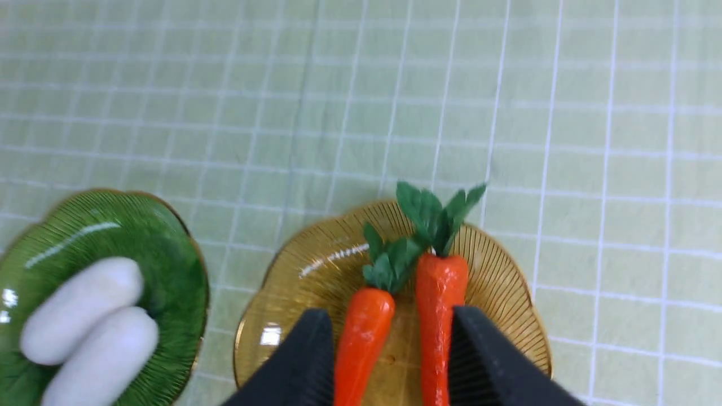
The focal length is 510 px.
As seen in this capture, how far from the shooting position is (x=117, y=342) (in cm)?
43.8

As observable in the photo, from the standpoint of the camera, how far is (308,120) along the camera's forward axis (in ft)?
1.672

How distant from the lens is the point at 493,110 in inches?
18.39

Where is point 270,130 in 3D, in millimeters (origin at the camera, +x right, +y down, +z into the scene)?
(-102, -83, 518)

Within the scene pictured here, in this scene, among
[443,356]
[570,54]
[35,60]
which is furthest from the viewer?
[35,60]

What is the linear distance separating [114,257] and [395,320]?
301mm

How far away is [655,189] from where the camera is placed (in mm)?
418

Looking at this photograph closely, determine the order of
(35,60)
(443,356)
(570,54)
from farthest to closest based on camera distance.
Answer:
(35,60)
(570,54)
(443,356)

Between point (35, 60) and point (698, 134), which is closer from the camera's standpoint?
point (698, 134)

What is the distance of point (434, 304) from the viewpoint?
38.5 centimetres

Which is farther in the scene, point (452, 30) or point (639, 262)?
point (452, 30)

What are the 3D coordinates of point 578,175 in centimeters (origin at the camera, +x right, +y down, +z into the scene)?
(17.5, -3.2, 43.5)

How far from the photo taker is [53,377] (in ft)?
1.567

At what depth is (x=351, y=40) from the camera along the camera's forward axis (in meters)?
0.523

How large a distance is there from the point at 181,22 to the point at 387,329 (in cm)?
42.4

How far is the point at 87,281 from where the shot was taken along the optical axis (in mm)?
460

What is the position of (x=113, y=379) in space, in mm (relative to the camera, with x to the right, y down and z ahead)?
(-224, 145, 445)

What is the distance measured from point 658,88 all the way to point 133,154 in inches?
20.30

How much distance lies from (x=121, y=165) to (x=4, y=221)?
15.9 centimetres

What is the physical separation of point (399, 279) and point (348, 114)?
0.180 meters

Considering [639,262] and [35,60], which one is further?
[35,60]

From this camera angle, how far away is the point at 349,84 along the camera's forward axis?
1.670ft

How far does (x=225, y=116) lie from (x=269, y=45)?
0.292 feet
